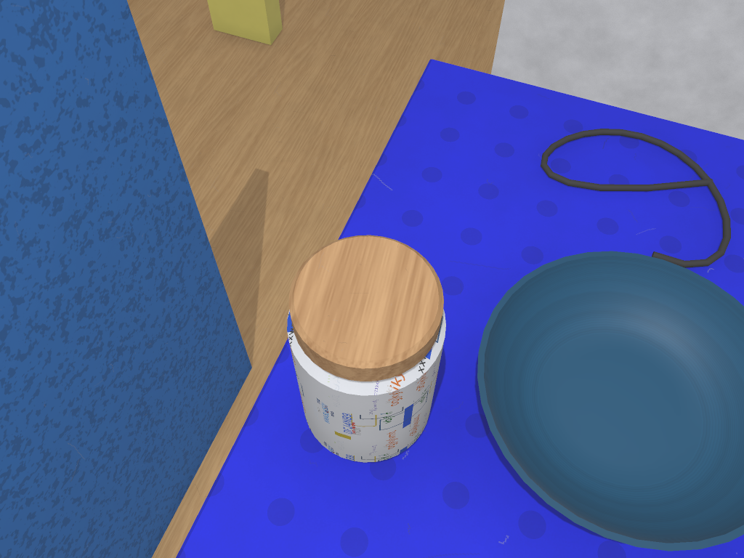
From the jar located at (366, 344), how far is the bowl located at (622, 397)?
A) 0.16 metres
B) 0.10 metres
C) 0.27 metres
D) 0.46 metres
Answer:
A
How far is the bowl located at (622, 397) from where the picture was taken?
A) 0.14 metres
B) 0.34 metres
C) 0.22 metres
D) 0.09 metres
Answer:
B
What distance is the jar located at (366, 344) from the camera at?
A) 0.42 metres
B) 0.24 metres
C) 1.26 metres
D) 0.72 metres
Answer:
B
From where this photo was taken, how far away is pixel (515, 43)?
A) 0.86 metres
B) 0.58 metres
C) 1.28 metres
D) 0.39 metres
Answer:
A
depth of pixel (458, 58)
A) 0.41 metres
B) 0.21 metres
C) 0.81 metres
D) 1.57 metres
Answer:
D
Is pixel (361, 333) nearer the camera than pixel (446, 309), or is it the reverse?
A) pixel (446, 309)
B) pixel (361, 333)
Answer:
B
